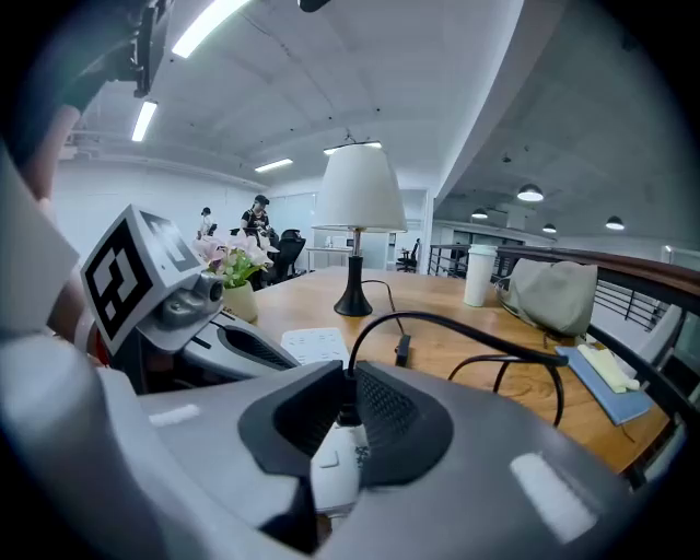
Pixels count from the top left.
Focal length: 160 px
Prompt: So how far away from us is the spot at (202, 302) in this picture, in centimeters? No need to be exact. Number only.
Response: 10

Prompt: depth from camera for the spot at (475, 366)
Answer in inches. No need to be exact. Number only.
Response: 8

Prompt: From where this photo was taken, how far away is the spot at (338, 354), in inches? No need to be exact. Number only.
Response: 8

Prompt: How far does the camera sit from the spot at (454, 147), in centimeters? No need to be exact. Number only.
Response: 170

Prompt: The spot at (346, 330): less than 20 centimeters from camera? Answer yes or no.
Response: no

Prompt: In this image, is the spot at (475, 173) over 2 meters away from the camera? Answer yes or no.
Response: yes

